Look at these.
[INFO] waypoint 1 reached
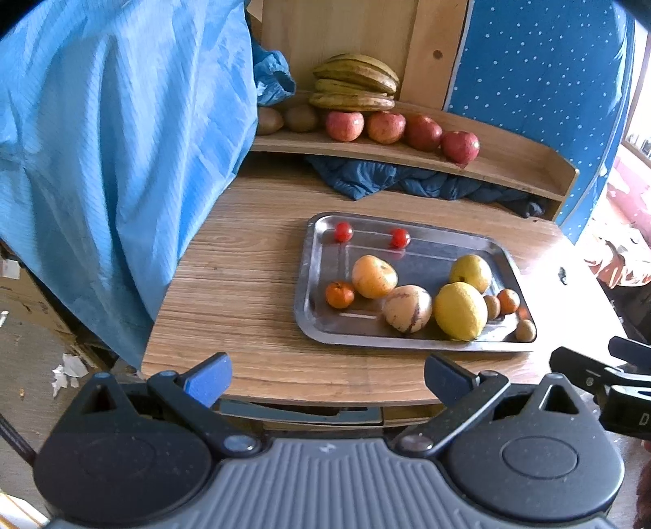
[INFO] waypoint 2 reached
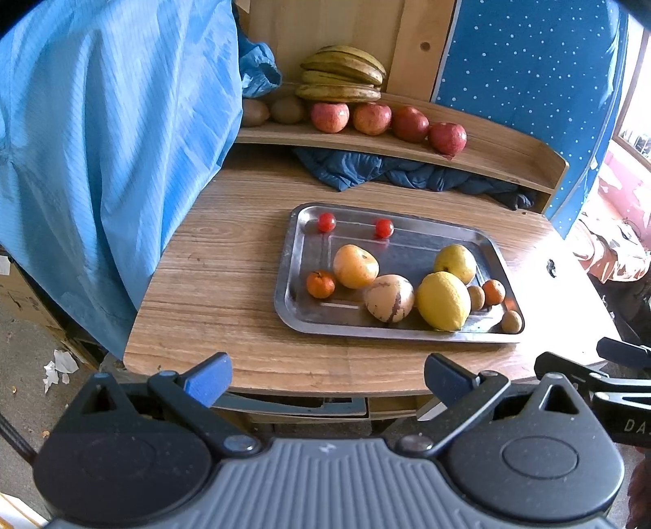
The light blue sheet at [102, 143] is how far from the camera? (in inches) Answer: roughly 8.9 inches
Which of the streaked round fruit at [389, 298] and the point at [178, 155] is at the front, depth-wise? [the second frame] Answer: the streaked round fruit at [389, 298]
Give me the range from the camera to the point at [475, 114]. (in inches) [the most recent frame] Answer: roughly 19.3 inches
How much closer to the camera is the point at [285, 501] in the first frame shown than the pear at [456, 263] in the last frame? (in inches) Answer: 10.6 inches
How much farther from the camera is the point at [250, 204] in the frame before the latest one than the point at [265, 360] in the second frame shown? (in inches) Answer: 6.6 inches
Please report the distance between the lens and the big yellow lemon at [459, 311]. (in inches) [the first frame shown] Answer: roughly 10.8 inches
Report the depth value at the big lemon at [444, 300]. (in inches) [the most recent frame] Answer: roughly 10.9 inches
